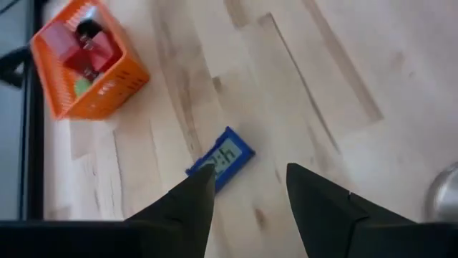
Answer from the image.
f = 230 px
> Compute the offset of the small blue clock from the fingertips (where they meet when closed) in the camera frame, x right, y up, z backward, in metres.
(-0.018, -0.007, -0.106)
